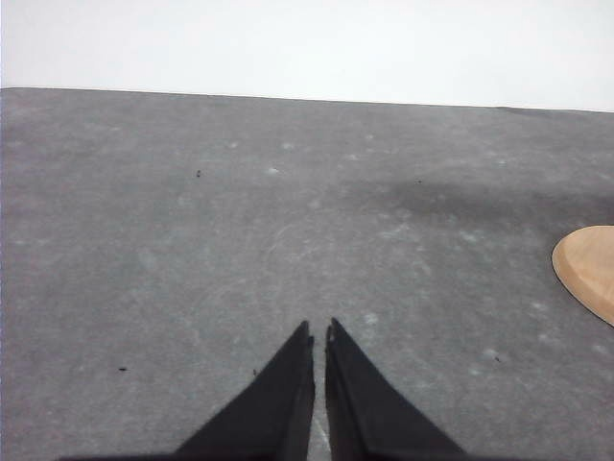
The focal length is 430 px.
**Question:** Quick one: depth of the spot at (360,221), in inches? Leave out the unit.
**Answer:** 15.6

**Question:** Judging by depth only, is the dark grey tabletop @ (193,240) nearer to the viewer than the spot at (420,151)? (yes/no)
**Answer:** yes

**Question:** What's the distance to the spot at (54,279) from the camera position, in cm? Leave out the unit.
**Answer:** 30.3

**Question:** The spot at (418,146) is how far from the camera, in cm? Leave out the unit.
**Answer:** 56.4

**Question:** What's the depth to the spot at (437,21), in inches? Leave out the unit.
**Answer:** 25.7

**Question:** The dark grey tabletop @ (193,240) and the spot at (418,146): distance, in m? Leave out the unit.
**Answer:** 0.334

